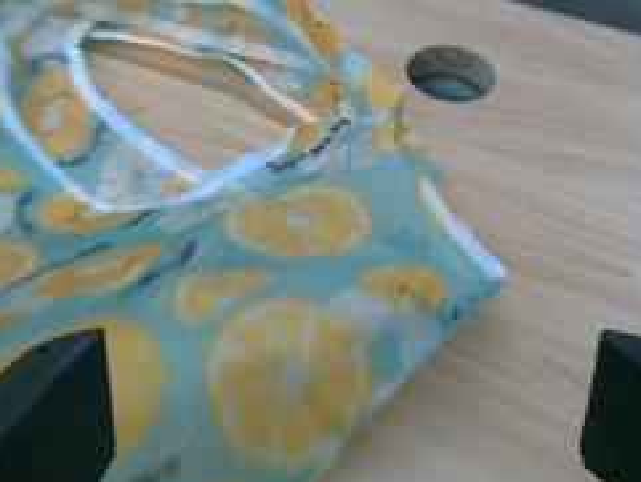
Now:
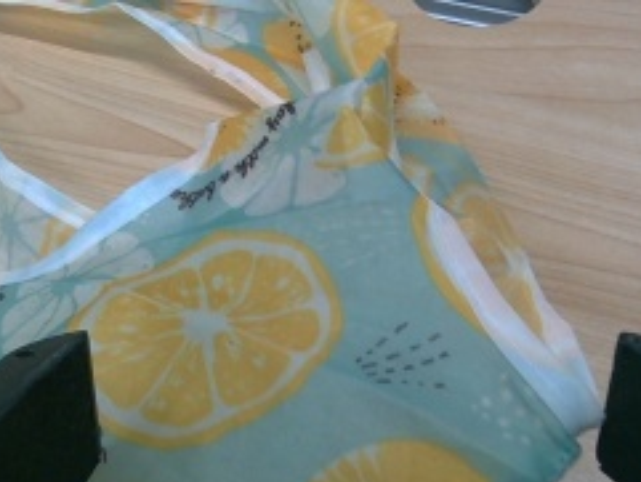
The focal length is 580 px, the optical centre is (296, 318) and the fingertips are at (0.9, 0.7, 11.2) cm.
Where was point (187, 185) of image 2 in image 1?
[276, 159]
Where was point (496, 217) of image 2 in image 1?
[454, 201]
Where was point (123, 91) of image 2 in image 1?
[216, 109]
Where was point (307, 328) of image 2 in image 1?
[356, 226]
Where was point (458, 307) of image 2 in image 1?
[437, 225]
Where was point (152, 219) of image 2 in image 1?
[256, 176]
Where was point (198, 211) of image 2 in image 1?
[285, 174]
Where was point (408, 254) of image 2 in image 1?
[411, 199]
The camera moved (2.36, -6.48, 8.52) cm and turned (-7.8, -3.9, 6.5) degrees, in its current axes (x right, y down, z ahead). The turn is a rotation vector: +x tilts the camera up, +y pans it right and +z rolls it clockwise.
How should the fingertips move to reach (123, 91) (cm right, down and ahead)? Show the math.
Same point in image 1: (216, 109)
Lens distortion: small
Without the rotation = (216, 109) rotated by (7.8, 3.9, -6.5) degrees = (223, 26)
Parallax in x = 223 - 123 = 100 px
Pixels from centre = 223 - 296 = -73 px
Depth = (focal length * move right - pixels from centre * move ahead) / parallax = (580 * 2.36 - (-73) * 8.52) / 100 = (1368.8 - (-621.96)) / 100 = 1990.76 / 100 = 19.9 cm
Right of the camera = (x - centre x) * depth / focal length = (123 - 296) * 19.9 / 580 = -5.9 cm
Down from the camera = (y - centre y) * depth / focal length = (91 - 318) * 19.9 / 580 = -7.8 cm
From the fingertips = (right, down, depth) - fingertips = (-5.9, -7.8, 19.9) - (0.9, 0.7, 11.2) = (-6.8, -8.5, 8.7) cm
Would closing now pinch that exact spot? no
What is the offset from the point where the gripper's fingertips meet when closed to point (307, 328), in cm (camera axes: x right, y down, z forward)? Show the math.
Same point in image 1: (356, 226)
Lens distortion: small
Without the rotation = (356, 226) rotated by (7.8, 3.9, -6.5) degrees = (383, 133)
Parallax in y = 133 - 328 = -195 px
Pixels from centre = 133 - 318 = -185 px
Depth = (focal length * move down - pixels from centre * move ahead) / parallax = (580 * (-6.48) - (-185) * 8.52) / (-195) = (-3758.4 - (-1576.2)) / (-195) = -2182.2 / (-195) = 11.2 cm
Right of the camera = (x - centre x) * depth / focal length = (307 - 296) * 11.2 / 580 = 0.2 cm
Down from the camera = (y - centre y) * depth / focal length = (328 - 318) * 11.2 / 580 = 0.2 cm
From the fingertips = (right, down, depth) - fingertips = (0.2, 0.2, 11.2) - (0.9, 0.7, 11.2) = (-0.7, -0.5, 0.0) cm
Would closing now pinch that exact spot? yes
